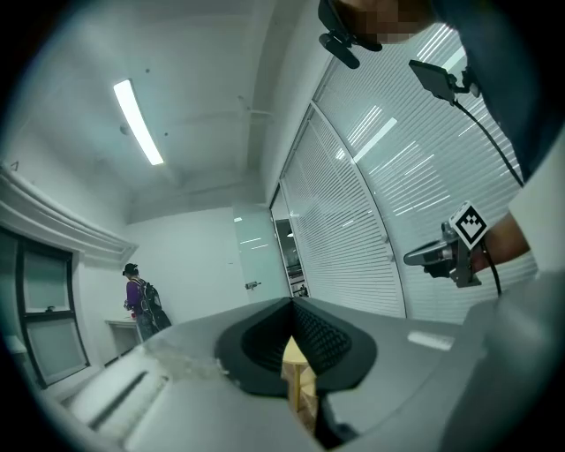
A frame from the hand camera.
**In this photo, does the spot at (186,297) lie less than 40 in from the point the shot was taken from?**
No

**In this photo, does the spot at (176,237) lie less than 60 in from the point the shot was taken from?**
No

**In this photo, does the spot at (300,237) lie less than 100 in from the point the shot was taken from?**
Yes

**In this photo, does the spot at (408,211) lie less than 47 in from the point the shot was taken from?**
Yes

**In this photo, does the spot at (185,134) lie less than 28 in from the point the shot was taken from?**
No

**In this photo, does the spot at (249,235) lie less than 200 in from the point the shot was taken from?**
Yes

